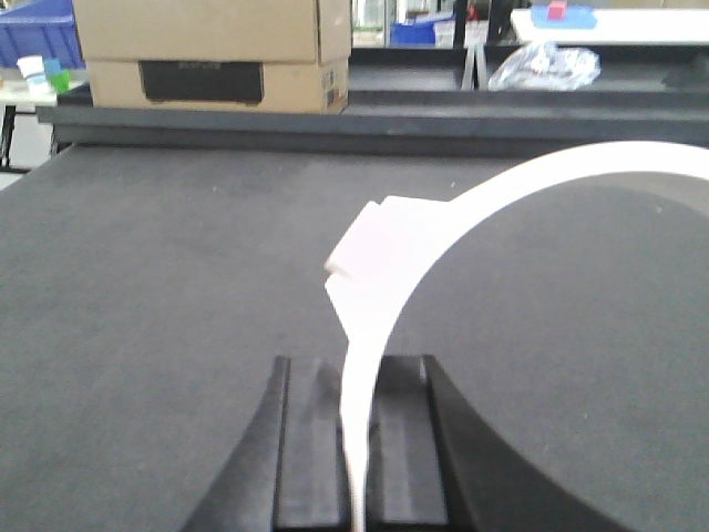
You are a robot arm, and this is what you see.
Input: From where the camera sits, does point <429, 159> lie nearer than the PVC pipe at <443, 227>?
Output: No
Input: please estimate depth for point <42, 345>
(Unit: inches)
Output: Approx. 24.0 inches
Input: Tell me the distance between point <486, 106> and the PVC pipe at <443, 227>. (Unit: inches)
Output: Approx. 43.5 inches
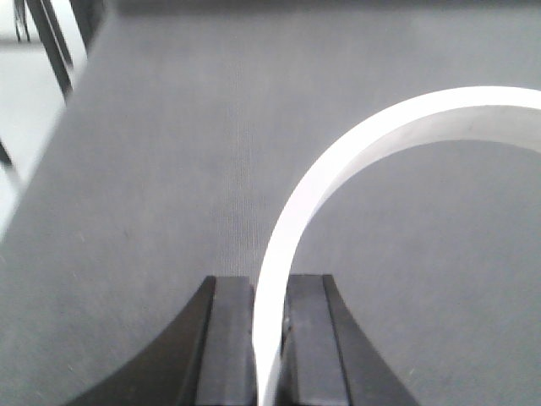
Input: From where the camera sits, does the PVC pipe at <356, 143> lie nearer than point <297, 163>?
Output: Yes
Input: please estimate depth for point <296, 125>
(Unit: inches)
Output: Approx. 22.4 inches
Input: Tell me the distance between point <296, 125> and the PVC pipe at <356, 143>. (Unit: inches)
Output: Approx. 16.0 inches
